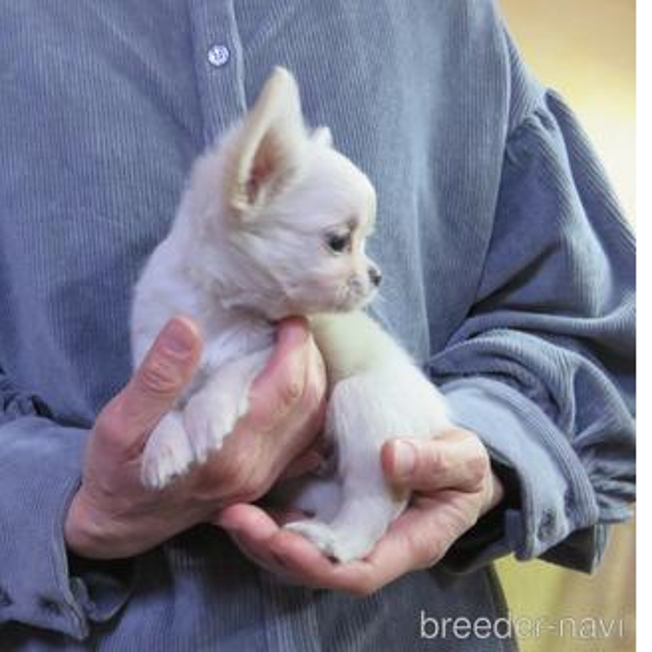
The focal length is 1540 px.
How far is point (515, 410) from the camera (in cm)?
89.5
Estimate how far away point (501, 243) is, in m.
0.956
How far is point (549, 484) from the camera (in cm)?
88.1
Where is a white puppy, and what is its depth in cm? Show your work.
Pixel: (267, 275)
Edge pixels: (239, 124), (342, 557)
Span in the image = sqrt((342 - 239)^2 + (557 - 124)^2) = 445 px
Real span ≈ 23.8 cm
Distance = focal length * real span / span in the image = 1540 * 23.8 / 445 = 82.4 cm
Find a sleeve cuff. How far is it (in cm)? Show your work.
Pixel: (28, 533)
Edge pixels: (2, 426), (50, 629)
Span in the image = sqrt((50 - 2)^2 + (629 - 426)^2) = 209 px
Real span ≈ 12.1 cm
Distance = focal length * real span / span in the image = 1540 * 12.1 / 209 = 89.2 cm
